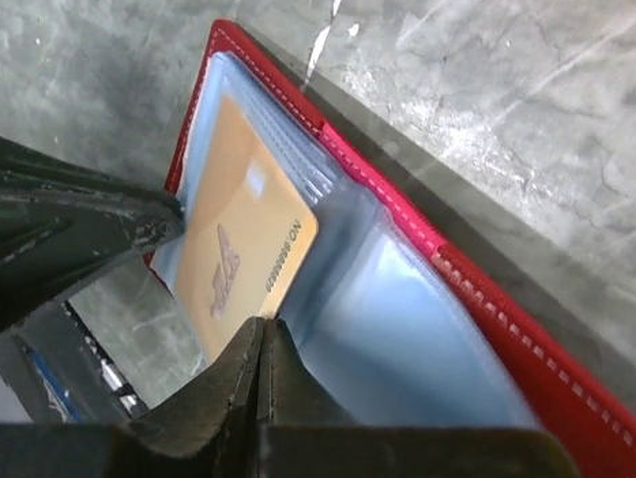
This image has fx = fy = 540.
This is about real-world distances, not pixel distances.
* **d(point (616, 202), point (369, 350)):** 6.5cm.
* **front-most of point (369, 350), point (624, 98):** Point (624, 98).
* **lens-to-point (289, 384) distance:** 9.4cm.
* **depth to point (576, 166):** 11.4cm.
